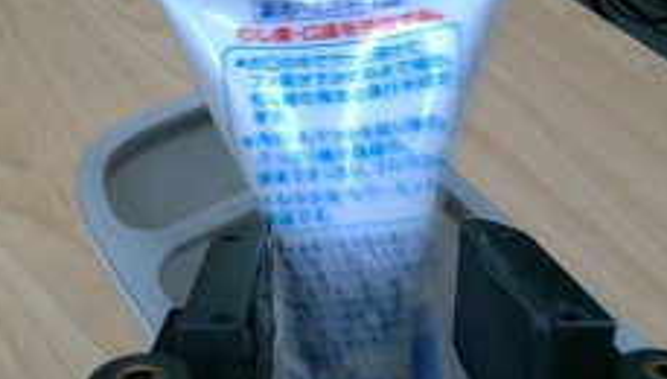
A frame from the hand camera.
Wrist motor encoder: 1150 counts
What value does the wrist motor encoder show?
1150 counts

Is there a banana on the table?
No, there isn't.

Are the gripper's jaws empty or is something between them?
The jaws have a white tube with printed text between them.

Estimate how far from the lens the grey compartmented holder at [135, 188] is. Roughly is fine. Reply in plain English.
It's about 148 mm away.

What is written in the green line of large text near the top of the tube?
That line is red, not green.

